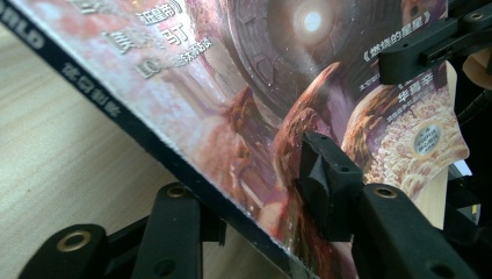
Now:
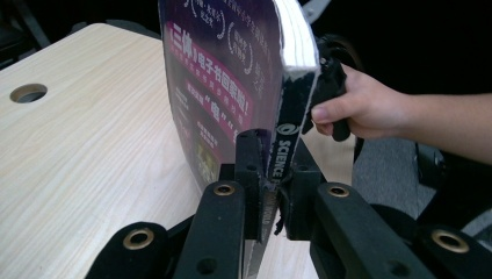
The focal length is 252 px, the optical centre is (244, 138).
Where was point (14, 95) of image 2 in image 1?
out of view
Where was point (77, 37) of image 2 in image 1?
out of view
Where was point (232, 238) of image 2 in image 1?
on the gripper
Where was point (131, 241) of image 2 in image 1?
on the gripper
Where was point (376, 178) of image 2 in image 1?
hidden
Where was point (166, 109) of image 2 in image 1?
out of view
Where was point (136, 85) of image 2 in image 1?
out of view
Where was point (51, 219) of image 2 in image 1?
out of view
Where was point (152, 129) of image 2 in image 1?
out of view
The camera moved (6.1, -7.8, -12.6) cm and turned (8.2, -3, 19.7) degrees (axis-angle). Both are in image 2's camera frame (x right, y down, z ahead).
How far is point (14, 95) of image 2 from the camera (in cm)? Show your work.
In image 1: out of view, so can't triangulate
Depth by eye ≈ 40.3 cm
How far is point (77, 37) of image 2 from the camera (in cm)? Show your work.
In image 1: out of view, so can't triangulate
Depth by eye ≈ 52.5 cm
